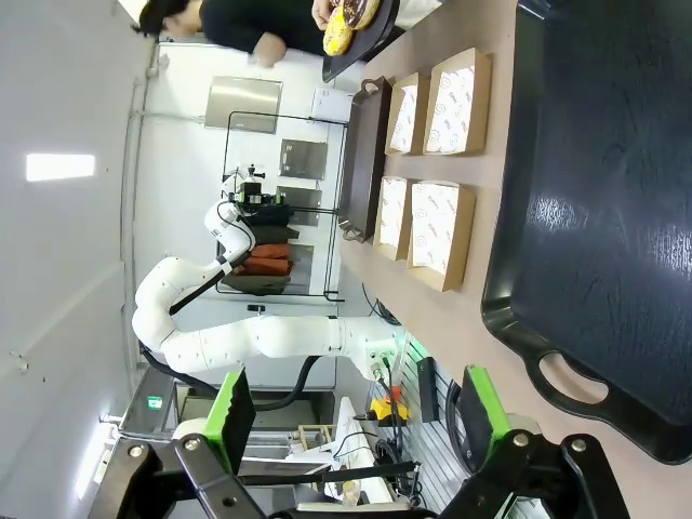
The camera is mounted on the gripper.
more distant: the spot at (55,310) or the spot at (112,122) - the spot at (112,122)
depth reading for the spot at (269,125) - 415 centimetres
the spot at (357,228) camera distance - 101 centimetres
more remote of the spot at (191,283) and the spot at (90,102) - the spot at (90,102)
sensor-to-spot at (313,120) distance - 425 centimetres
